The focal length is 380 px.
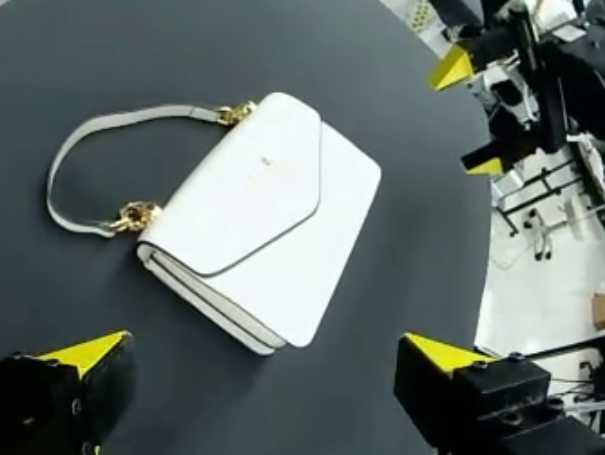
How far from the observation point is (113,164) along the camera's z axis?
282 mm

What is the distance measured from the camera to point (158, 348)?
0.842ft

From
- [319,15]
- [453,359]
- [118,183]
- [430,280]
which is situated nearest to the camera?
[453,359]

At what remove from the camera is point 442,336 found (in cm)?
43.7

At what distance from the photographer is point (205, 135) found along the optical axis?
34.3cm

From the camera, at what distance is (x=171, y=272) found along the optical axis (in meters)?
0.256

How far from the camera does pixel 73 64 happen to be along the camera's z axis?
0.935ft

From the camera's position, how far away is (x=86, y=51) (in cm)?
29.7

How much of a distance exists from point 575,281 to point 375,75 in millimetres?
3857

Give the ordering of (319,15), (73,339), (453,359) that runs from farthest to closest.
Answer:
(319,15) → (73,339) → (453,359)

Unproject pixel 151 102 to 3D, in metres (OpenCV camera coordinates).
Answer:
(-0.138, -0.115, 0.321)

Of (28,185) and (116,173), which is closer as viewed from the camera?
(28,185)

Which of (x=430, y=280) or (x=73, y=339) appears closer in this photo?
(x=73, y=339)

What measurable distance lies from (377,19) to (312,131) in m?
0.466

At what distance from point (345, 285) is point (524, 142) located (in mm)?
224

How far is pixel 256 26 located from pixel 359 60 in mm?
179

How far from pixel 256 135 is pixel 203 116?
7.3 centimetres

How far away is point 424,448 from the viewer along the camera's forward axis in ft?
1.199

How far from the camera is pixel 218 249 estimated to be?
0.246 meters

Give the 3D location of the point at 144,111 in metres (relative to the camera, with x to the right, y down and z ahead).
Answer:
(-0.139, -0.103, 0.308)

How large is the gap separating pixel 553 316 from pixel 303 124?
3.165 meters

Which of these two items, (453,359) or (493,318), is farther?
(493,318)

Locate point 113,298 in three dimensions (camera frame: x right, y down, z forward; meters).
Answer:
(-0.135, 0.053, 0.250)
